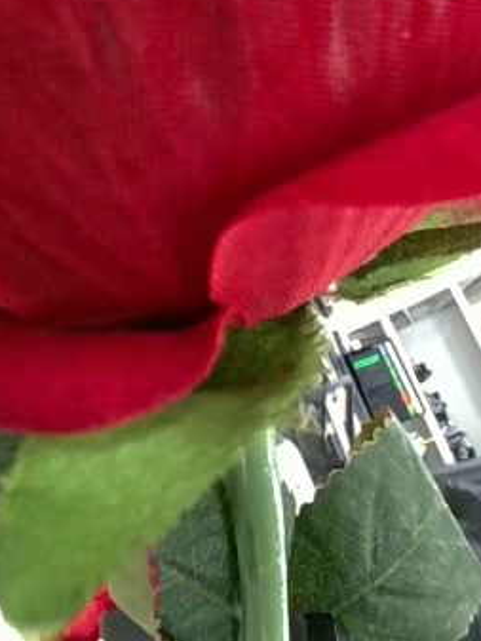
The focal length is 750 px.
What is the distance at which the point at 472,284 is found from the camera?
5.620m

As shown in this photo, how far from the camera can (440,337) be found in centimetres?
547.8

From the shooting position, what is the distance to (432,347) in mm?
5456

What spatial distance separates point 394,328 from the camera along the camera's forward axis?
5574mm

